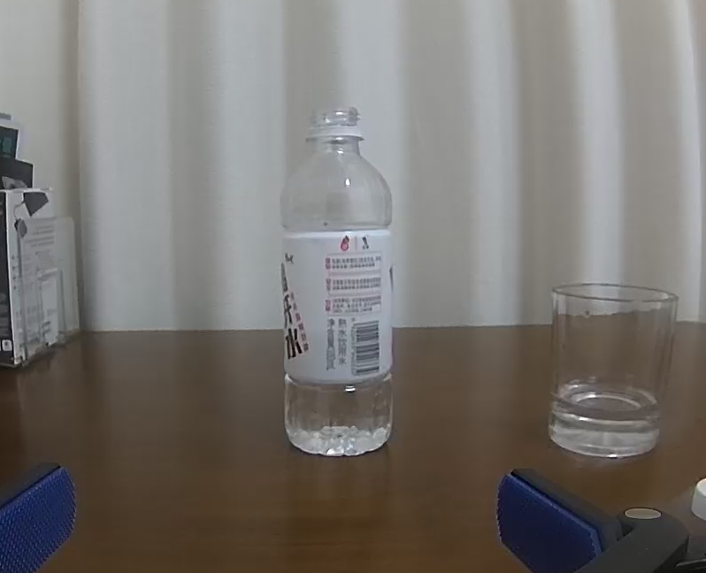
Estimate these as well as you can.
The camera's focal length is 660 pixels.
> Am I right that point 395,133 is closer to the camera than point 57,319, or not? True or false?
false
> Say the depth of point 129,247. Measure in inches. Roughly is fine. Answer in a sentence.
From the lens, point 129,247 is about 27 in away.
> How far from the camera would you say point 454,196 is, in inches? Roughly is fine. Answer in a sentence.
From the viewpoint of this photo, point 454,196 is 29 in away.
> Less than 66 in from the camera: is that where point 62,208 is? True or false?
true
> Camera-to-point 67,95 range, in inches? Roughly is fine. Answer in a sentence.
The camera sees point 67,95 at a depth of 27 in.
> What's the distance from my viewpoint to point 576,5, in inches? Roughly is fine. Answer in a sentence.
Point 576,5 lies at roughly 28 in from the camera.
